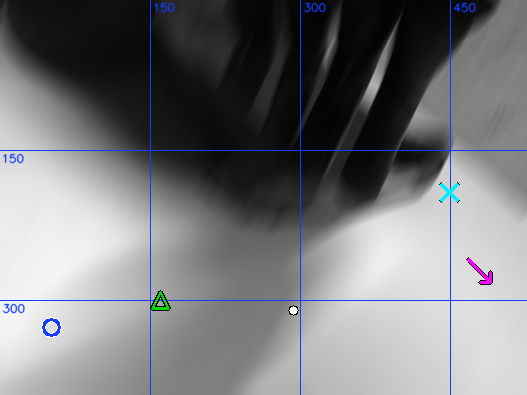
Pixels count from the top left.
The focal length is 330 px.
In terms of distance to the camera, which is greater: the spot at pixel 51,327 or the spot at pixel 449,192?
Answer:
spot at pixel 449,192
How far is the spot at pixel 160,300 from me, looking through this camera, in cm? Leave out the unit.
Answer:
23.0
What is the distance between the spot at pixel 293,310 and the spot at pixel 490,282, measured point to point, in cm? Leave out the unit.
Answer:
25.3
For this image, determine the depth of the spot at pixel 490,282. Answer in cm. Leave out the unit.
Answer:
36.1
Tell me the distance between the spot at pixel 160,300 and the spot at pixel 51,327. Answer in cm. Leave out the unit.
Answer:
6.6
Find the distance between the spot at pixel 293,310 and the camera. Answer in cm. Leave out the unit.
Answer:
25.8
